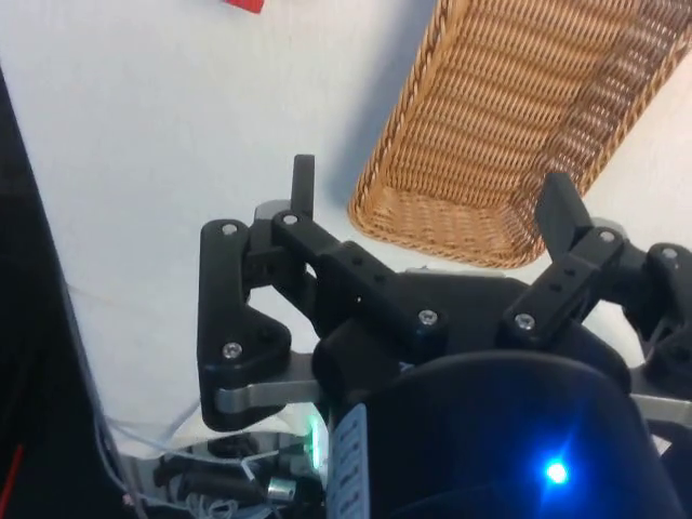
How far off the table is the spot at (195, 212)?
0.000 m.
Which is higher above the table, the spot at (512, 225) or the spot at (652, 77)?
The spot at (652, 77).
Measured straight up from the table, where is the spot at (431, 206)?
0.016 m.
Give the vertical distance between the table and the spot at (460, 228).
0.032 m.
